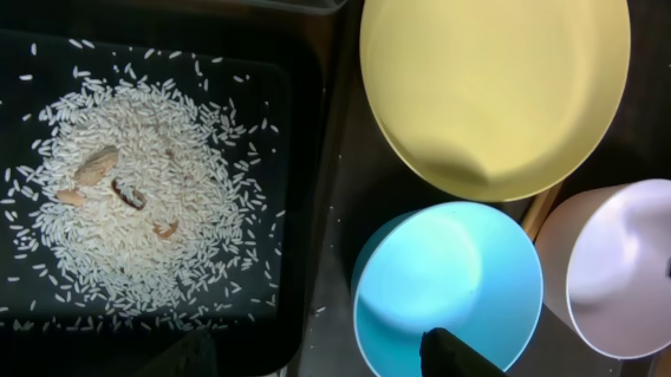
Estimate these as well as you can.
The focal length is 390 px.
Query: Nearer to the end effector: the black tray at x=251, y=34 or the round yellow plate at x=495, y=72?
Result: the black tray
Query: The gripper must shift which way to line up with the light blue bowl at x=448, y=273, left or right?
Result: right
Query: What distance along the pointing axis separates the jaws from the light blue bowl at x=448, y=273? No need to be exact.
Result: 15 cm
